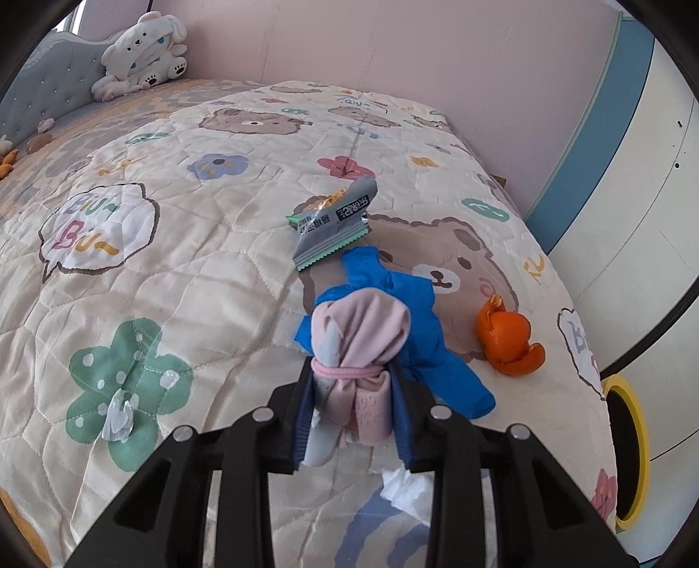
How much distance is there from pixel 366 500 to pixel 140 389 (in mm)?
132

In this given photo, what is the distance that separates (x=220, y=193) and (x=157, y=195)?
0.072 metres

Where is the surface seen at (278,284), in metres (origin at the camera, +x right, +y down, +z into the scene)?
(-0.048, -0.009, 0.179)

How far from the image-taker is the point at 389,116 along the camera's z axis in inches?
32.52

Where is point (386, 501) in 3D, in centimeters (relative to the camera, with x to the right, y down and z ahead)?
(1.9, 10.2, 10.5)

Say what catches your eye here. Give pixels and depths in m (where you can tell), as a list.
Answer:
- blue glove (419, 323): 0.152 m
- orange peel (509, 340): 0.169 m
- grey snack wrapper (337, 223): 0.182 m
- small crumpled tissue (115, 419)
- cartoon bear quilt (174, 261): 0.172 m
- white plush toy (140, 47)

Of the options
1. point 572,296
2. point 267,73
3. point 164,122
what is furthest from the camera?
point 267,73

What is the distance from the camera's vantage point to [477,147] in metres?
1.214

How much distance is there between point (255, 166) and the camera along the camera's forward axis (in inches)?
11.45

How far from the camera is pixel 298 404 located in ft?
0.268

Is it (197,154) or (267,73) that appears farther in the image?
(267,73)

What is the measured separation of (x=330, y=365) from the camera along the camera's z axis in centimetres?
9.8

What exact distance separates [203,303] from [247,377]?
60 mm

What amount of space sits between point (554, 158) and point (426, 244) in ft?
5.221

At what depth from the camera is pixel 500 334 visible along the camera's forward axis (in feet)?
0.566

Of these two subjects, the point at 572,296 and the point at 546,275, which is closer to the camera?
the point at 546,275

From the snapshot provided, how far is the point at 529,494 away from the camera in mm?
39

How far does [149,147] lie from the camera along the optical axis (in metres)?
0.294
